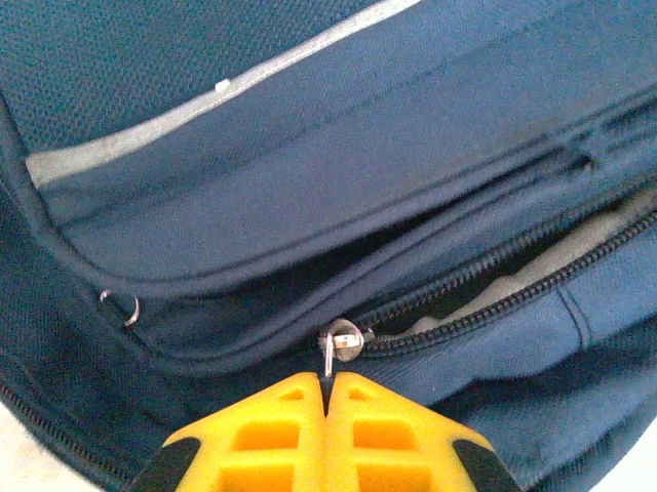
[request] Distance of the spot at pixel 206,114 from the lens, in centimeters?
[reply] ~10.0 cm
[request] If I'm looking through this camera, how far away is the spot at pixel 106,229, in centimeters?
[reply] ~10.5 cm
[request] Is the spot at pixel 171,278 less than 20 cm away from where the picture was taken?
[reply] yep
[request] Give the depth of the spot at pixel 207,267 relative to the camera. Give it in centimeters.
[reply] ~10.1 cm
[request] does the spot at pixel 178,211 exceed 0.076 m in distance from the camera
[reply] yep
